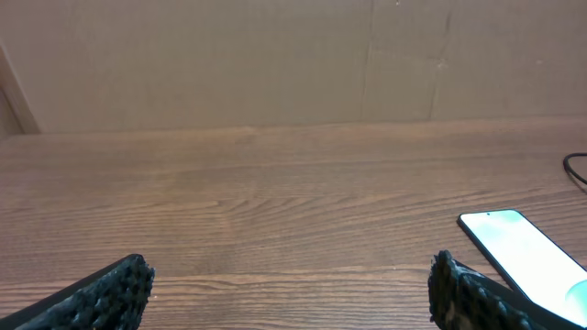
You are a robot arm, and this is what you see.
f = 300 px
In the wrist camera view, aligning the jaws with the phone located at (538, 269) takes a move of 23.6 cm to the right and 14.3 cm down.
The estimated depth of the phone located at (538, 269) from the camera is 28.4 cm.
